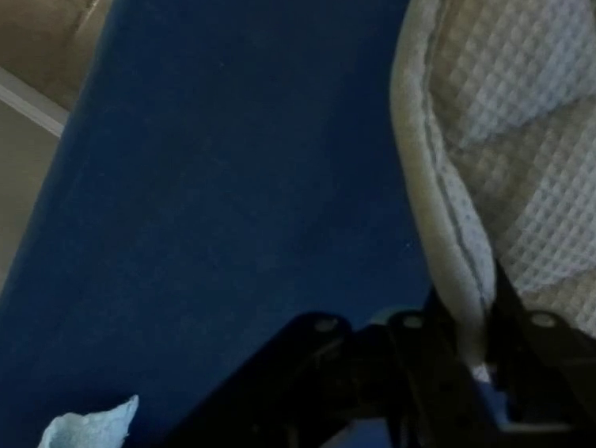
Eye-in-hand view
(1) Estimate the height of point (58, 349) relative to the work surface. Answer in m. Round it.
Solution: 0.00
